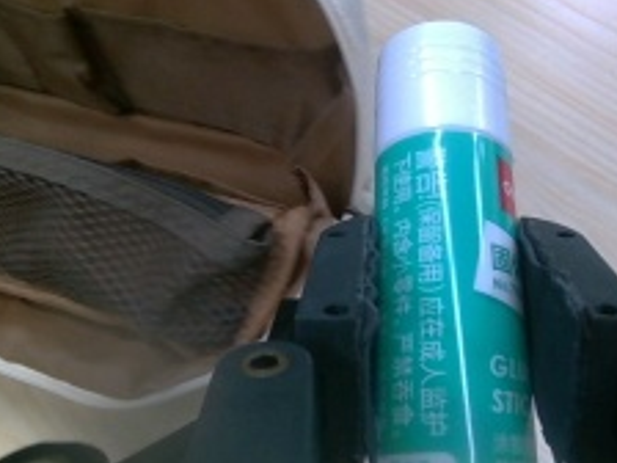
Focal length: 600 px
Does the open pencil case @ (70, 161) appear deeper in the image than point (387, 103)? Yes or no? yes
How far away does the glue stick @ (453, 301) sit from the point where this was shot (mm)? 86 millimetres
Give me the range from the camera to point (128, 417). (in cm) 21.0 centimetres
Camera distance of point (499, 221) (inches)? 3.7 inches
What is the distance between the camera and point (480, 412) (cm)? 7.8 centimetres
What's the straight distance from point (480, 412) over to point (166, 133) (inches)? 8.4 inches
